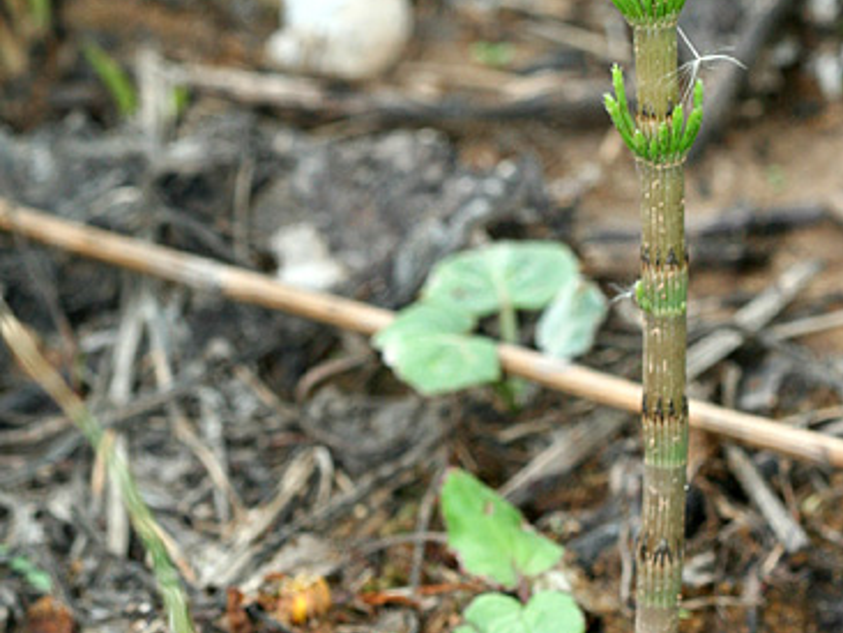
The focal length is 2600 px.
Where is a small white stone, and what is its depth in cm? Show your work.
Location: (339, 17)
Edge pixels: (282, 10), (411, 24)
Apparent span = sqrt((411 - 282)^2 + (24 - 10)^2) = 130 px
True span: about 2.6 cm
Depth = focal length * true span / apparent span = 2600 * 2.6 / 130 = 52.0 cm
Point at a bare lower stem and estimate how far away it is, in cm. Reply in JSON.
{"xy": [659, 484], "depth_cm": 36.3}
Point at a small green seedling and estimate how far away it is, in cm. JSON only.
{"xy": [517, 615], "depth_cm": 38.1}
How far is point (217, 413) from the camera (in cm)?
44.3
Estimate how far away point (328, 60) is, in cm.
52.1
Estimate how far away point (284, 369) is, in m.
0.453
